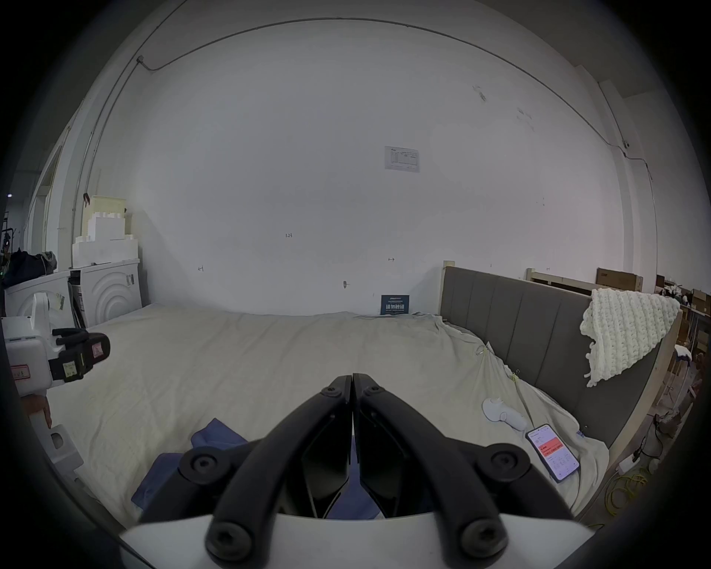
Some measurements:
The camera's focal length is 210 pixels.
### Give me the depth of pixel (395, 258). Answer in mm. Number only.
1235

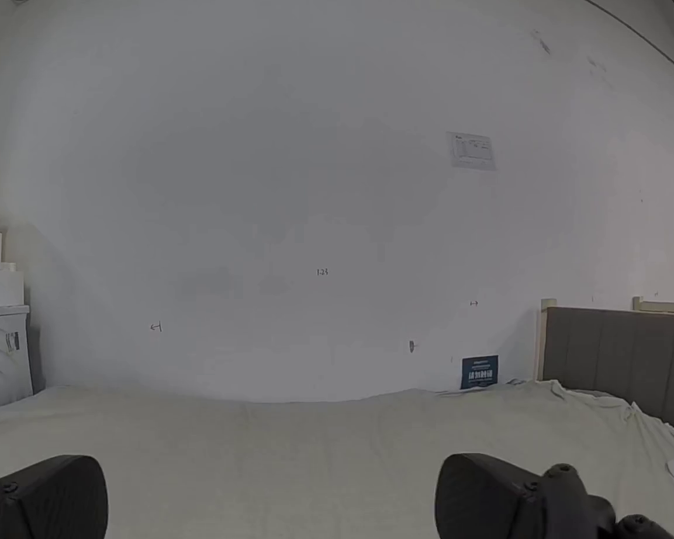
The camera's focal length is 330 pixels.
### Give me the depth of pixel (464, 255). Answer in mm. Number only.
1283

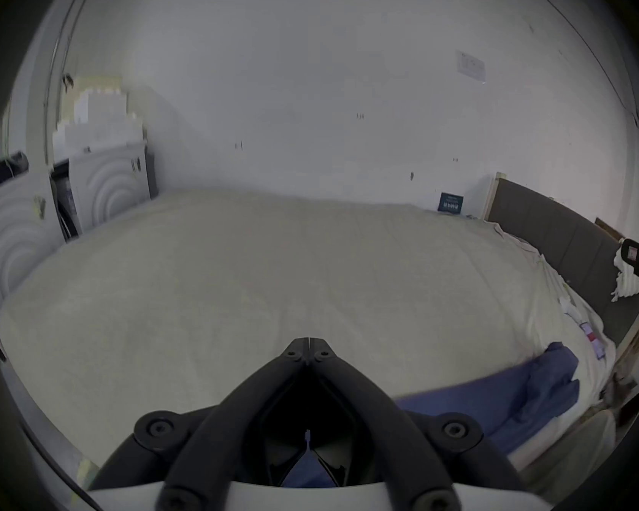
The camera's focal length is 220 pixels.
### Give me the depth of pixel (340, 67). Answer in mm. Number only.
815

